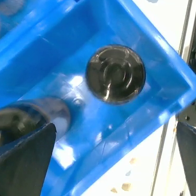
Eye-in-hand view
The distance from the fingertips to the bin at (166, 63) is 9.3 cm.
